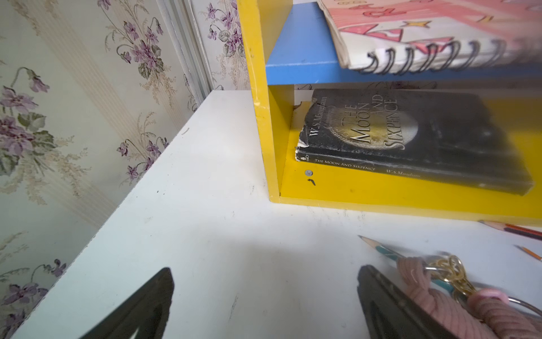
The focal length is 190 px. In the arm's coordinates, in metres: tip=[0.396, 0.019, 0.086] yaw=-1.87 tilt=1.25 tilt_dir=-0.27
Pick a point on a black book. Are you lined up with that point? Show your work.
Black book: at (428, 136)
Spot straight below the gripper: (277, 311)
Error right in the image ≈ 0.184 m
Error up in the image ≈ 0.149 m
Image right, in the arm's axes = (cos(yaw), sin(yaw)) = (cos(-1.87), sin(-1.87)) = (-0.295, -0.956)
Image up, in the arm's axes = (-sin(yaw), cos(yaw)) = (0.956, -0.295)
Move = error right × image right + error up × image up = 0.184 × (-0.295, -0.956) + 0.149 × (0.956, -0.295) = (0.088, -0.220) m
Target = tip + move = (0.396, 0.019) + (0.088, -0.220) = (0.484, -0.201) m
Length of the move = √(0.088² + (-0.220)²) = 0.237 m
Lined up (within 0.02 m)? 0.237 ≥ 0.02, so no
